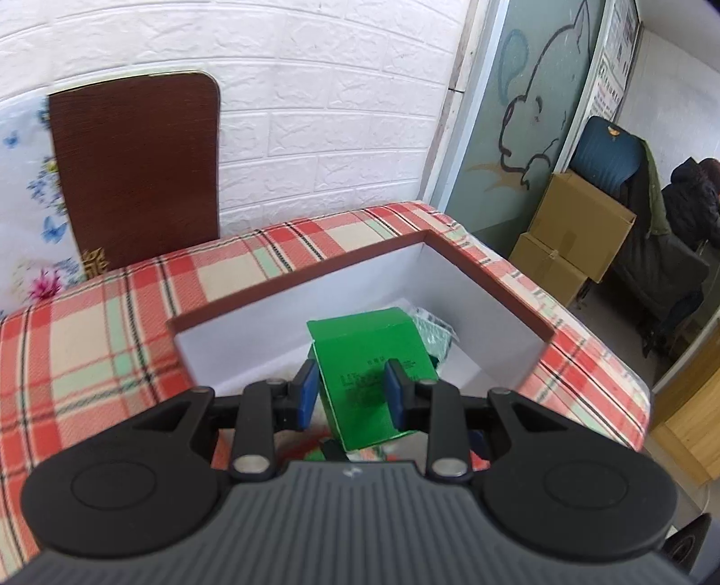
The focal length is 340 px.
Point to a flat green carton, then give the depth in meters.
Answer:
(373, 359), 0.149 meters

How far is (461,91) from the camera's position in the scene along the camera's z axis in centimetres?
57.5

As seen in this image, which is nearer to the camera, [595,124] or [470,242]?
[470,242]

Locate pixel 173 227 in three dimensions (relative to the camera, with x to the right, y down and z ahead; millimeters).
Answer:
(-228, -79, 386)

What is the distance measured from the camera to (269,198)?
493mm

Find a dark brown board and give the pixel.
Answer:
[135,170]

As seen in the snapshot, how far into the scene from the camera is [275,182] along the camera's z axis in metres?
0.482

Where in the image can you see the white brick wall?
[338,113]

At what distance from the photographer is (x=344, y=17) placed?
360 mm

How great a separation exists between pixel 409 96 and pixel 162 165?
0.436 m

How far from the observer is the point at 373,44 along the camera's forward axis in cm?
41.8

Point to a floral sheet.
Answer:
[27,216]

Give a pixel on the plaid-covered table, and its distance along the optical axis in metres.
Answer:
(90, 342), 0.266 metres

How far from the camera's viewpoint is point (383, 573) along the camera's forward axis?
0.118 feet

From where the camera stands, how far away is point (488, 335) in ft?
1.048

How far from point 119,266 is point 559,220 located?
1308 mm

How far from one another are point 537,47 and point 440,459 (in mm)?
1010

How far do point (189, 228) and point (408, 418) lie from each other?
1.315 feet

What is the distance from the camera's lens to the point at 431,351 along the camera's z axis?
317 millimetres

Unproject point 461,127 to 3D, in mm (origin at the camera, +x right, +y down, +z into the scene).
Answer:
(238, -344, 628)

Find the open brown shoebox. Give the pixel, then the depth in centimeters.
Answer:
(491, 288), 30.8 centimeters

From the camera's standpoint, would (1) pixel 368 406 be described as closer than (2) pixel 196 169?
Yes

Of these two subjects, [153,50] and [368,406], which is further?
[153,50]
